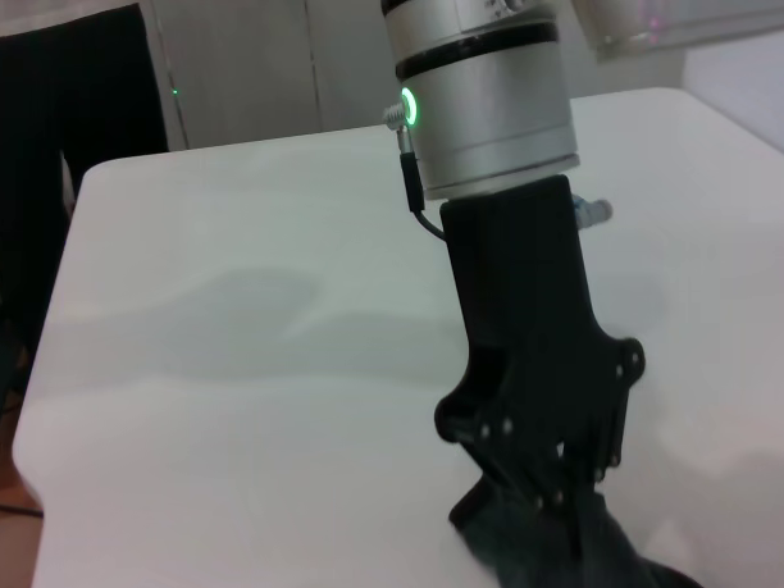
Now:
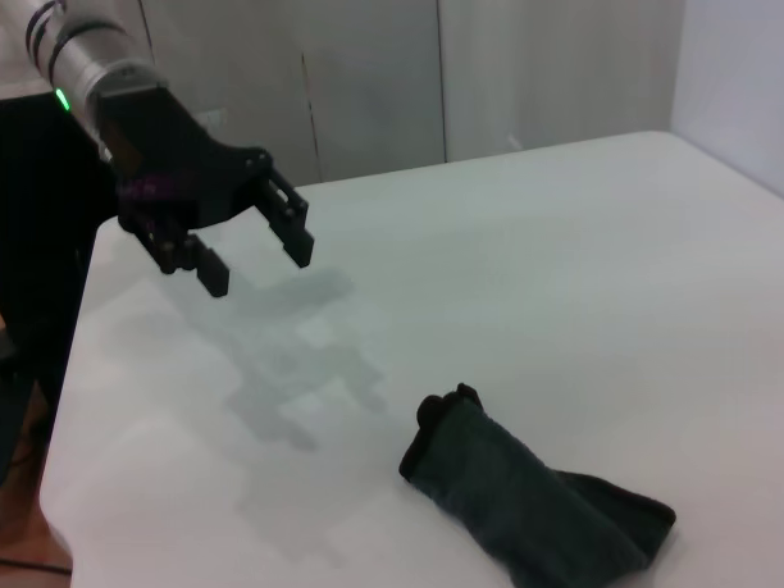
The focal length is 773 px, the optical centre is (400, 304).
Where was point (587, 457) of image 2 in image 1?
hidden
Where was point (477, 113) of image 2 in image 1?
hidden
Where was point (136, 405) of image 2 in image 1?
[114, 355]
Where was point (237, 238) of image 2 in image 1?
[227, 187]
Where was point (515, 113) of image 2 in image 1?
hidden
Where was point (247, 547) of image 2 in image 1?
[222, 504]
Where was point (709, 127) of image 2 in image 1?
[721, 86]
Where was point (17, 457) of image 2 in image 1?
[9, 404]
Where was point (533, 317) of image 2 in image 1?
hidden
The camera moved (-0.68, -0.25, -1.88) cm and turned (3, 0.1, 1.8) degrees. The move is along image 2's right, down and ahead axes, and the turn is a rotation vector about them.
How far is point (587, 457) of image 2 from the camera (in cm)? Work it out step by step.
Match in image 1: hidden, so can't triangulate
Depth ~ 43.2 cm
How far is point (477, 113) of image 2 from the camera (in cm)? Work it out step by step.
Match in image 1: hidden, so can't triangulate
Depth ~ 157.6 cm
